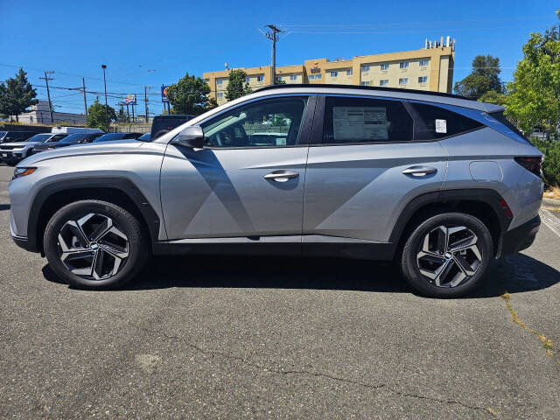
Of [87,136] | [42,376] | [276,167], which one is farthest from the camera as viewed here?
[87,136]

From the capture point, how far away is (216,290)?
3.61 metres

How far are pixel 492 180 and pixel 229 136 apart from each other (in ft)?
7.46

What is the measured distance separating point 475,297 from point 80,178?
3.65 metres

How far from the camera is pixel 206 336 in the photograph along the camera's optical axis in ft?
9.13

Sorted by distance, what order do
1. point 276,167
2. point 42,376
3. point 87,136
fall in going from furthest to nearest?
point 87,136 → point 276,167 → point 42,376

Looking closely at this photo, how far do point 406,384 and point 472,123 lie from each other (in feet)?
7.78

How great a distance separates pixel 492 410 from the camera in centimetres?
209

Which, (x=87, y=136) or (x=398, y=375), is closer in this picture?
(x=398, y=375)

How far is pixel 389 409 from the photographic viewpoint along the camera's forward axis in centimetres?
208

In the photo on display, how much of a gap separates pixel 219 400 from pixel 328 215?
175 cm

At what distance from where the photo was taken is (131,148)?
11.4ft

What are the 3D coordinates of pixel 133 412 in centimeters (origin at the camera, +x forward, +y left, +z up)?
(202, 75, -103)

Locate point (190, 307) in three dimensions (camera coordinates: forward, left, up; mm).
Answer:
(3244, 731, -795)

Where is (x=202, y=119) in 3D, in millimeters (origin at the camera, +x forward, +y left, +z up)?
(3488, 679, 794)

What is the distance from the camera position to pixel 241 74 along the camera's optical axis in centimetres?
5522

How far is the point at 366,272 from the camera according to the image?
4246 mm

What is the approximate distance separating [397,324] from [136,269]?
2.24 metres

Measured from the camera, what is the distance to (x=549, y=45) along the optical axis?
1516cm

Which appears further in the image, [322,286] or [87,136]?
[87,136]

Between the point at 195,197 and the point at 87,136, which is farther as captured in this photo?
the point at 87,136

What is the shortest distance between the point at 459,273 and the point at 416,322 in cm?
77

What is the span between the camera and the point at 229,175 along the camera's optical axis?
3.32m
